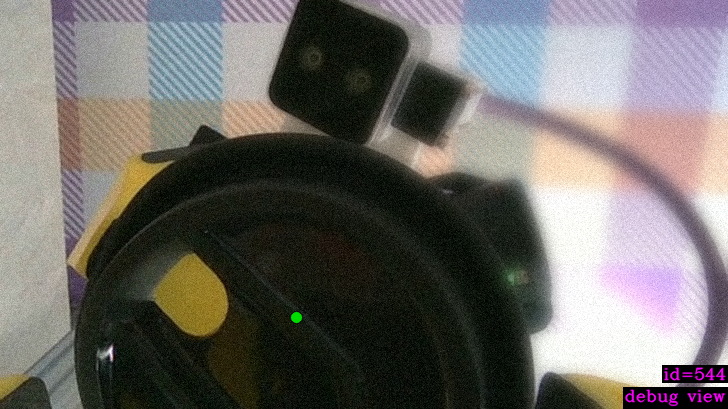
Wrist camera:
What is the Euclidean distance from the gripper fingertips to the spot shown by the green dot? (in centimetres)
1.7 centimetres
